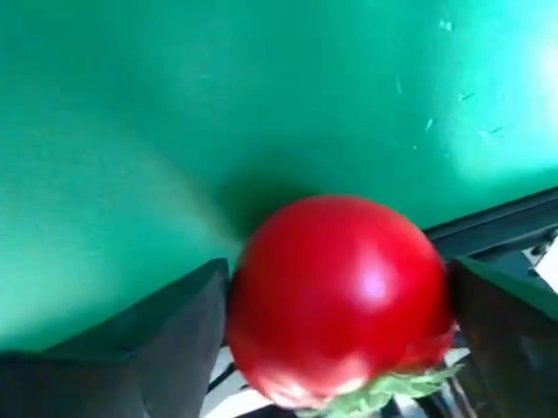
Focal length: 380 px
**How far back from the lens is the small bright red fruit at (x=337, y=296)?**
3.4 inches

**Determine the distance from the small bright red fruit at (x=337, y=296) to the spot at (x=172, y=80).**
2.6 inches

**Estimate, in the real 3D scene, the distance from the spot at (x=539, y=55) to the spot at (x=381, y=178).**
2.5 inches

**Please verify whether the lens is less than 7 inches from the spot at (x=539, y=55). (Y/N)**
Y

